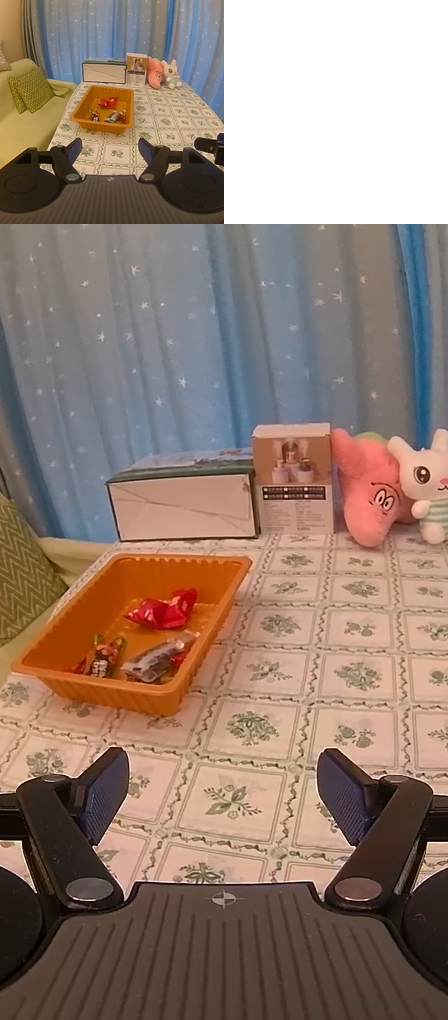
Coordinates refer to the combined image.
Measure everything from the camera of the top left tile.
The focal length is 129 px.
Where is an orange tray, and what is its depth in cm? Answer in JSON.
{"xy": [82, 110], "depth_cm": 50.5}
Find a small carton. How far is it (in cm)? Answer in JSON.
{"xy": [136, 69], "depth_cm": 76.8}
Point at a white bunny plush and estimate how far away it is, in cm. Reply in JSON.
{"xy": [171, 74], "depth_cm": 73.6}
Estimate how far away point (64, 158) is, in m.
0.078
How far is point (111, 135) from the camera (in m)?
0.456
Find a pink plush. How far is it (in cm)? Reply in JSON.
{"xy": [156, 76], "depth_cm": 77.5}
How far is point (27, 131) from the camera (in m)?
0.870
